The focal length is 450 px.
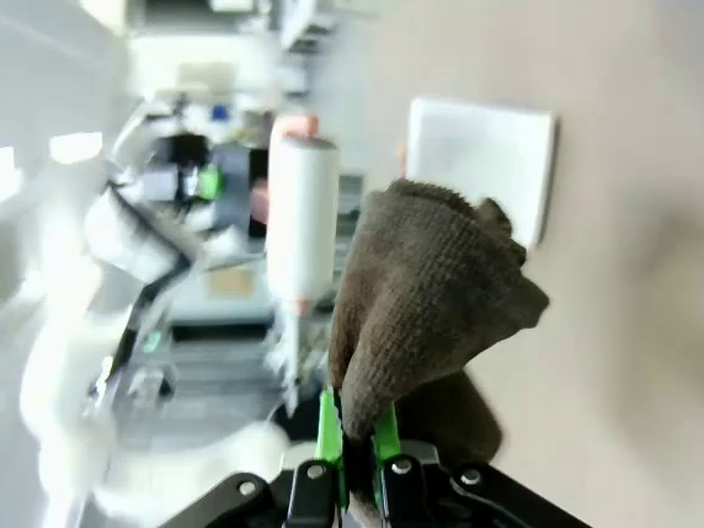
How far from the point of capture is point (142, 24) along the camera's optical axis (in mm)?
4011

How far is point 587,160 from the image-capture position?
285mm

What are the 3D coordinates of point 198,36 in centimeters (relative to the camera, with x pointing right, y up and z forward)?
(-162.6, 246.4, 423.2)

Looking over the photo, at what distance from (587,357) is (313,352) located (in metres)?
2.038

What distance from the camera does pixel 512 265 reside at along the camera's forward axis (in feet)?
0.383

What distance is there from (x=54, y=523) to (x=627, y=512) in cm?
327.3

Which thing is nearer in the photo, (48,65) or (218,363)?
(48,65)

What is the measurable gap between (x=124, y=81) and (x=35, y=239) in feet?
7.924

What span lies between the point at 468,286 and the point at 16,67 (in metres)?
3.193

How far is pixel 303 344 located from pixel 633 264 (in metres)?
2.057

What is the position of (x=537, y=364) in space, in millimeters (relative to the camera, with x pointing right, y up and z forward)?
(155, -83, 348)

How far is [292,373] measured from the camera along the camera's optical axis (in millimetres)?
2235

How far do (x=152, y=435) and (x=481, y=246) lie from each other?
440.0cm

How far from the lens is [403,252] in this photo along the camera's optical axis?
121 mm

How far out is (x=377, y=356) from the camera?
0.381 feet

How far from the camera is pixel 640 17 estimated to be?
0.214m

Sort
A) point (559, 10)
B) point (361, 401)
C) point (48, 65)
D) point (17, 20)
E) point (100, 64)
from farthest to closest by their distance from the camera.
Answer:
point (100, 64) > point (48, 65) > point (17, 20) > point (559, 10) > point (361, 401)

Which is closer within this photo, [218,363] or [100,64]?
[100,64]

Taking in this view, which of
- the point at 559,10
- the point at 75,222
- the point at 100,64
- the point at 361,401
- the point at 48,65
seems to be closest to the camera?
the point at 361,401

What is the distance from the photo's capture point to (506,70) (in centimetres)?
36.8

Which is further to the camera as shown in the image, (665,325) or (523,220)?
(523,220)

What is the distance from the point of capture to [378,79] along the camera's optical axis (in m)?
0.693

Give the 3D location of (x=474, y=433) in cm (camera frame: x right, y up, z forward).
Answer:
(4.1, -5.6, 14.0)
